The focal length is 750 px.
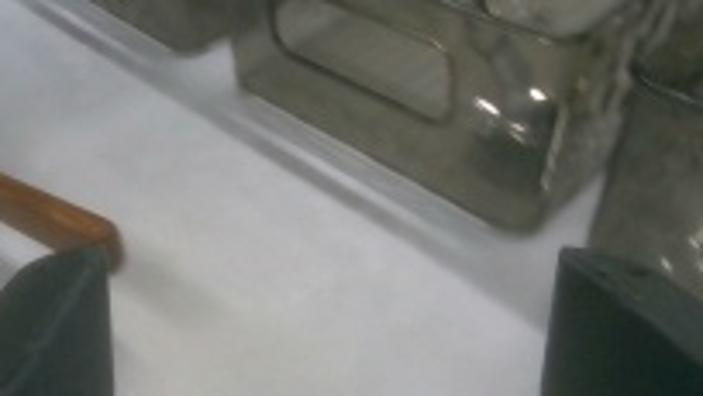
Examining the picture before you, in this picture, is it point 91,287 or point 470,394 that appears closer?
point 91,287

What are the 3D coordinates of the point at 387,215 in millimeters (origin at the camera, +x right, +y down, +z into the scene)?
(12, 6, 273)

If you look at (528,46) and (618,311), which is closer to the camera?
(618,311)

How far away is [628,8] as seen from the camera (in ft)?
0.76

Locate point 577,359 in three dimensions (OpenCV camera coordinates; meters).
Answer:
(0.027, 0.020, 0.095)

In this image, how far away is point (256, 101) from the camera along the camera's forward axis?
1.068 ft

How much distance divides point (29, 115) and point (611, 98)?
0.767ft

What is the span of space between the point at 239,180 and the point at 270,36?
5.8cm

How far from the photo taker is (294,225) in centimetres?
26.8

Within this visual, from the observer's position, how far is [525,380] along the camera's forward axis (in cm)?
22.1

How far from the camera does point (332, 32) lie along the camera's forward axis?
0.36 meters

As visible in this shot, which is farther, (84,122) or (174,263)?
(84,122)

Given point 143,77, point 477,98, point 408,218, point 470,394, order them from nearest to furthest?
point 470,394, point 477,98, point 408,218, point 143,77

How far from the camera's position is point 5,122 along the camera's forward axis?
12.39 inches

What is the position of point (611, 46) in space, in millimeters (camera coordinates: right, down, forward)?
(75, -44, 233)

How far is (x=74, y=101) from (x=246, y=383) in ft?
0.57

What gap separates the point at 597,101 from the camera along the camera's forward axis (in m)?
0.25

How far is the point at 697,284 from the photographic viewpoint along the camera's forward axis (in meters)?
0.21

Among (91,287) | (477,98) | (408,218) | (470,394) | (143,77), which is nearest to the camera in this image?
(91,287)

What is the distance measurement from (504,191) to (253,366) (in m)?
0.10

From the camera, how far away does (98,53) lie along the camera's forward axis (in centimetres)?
35.7

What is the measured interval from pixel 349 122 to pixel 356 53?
2.75 inches

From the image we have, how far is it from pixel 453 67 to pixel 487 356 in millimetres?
89
